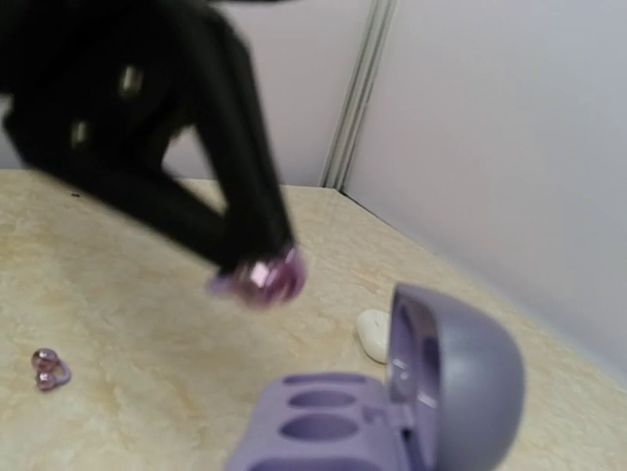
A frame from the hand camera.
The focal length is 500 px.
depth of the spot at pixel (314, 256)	61.9 cm.
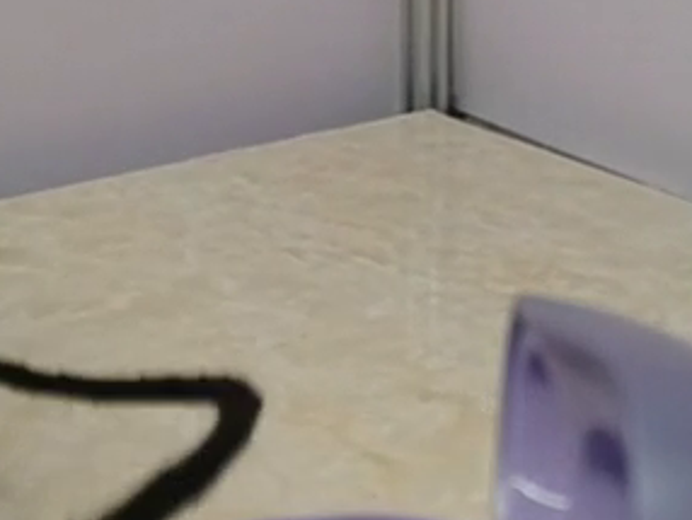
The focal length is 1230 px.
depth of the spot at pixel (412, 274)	68.5 cm.
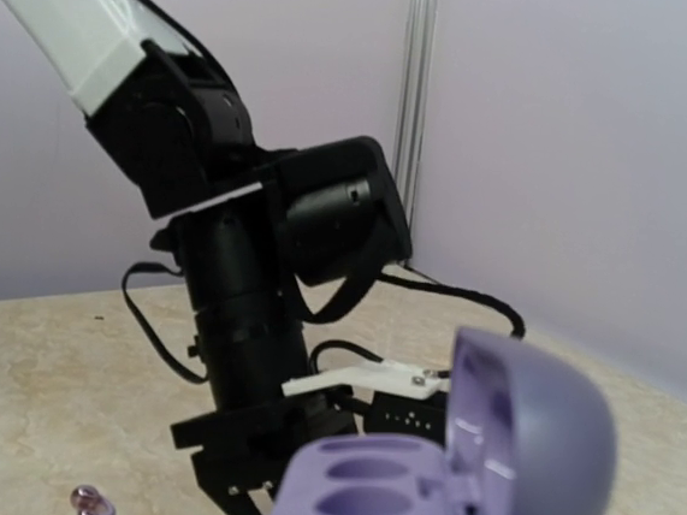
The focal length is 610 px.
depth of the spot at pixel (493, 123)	84.5 cm.
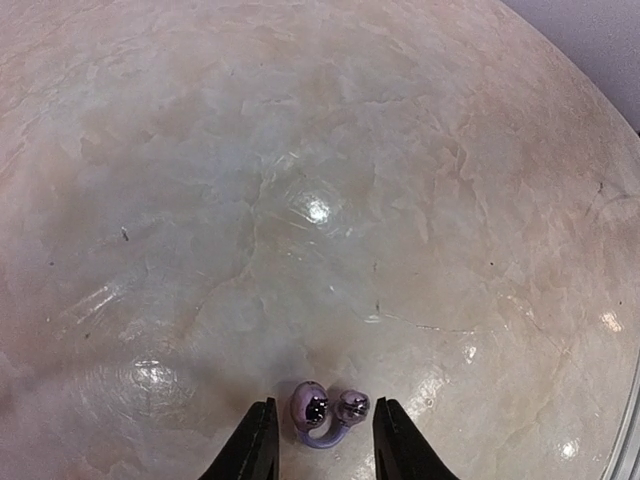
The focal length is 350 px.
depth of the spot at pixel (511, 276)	17.9 cm.
